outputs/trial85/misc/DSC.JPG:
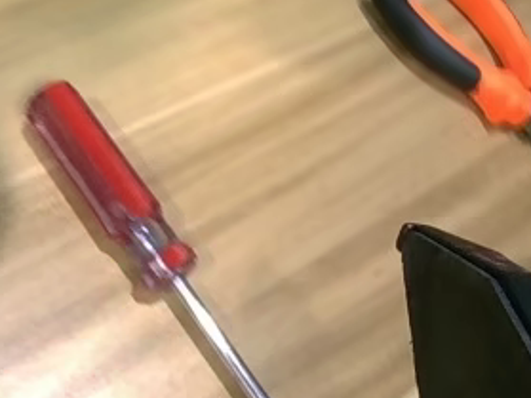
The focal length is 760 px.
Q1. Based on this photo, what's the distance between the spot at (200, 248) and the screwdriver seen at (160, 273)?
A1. 20 millimeters.

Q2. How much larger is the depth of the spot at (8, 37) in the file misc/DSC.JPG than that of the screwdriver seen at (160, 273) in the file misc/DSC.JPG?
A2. 41 millimeters.

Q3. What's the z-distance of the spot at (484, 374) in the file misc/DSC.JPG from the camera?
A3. 102 millimeters.

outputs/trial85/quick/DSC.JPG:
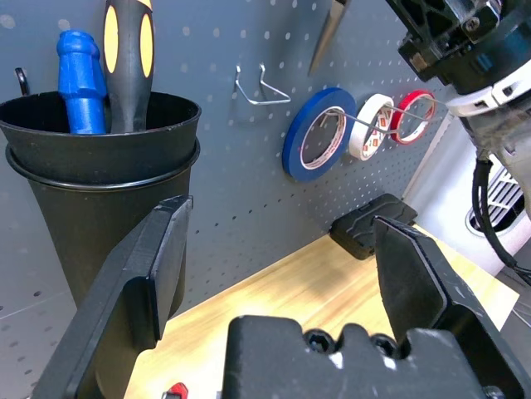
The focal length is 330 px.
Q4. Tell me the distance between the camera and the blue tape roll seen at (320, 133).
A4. 394 millimeters.

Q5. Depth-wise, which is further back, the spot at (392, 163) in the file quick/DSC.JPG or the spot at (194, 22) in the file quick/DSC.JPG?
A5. The spot at (392, 163) in the file quick/DSC.JPG.

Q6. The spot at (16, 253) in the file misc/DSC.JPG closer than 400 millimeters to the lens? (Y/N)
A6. Y.

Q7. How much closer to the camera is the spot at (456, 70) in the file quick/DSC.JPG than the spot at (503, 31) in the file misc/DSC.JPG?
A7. 152 millimeters.

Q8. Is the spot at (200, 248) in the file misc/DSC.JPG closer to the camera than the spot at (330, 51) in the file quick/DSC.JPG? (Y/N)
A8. Y.

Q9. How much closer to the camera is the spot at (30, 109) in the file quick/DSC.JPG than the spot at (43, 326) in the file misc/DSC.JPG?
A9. 90 millimeters.

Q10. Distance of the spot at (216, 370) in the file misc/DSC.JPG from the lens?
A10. 250 millimeters.

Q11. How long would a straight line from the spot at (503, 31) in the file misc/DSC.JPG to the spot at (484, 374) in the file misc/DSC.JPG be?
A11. 283 millimeters.

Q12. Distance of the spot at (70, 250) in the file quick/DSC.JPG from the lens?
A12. 152 millimeters.

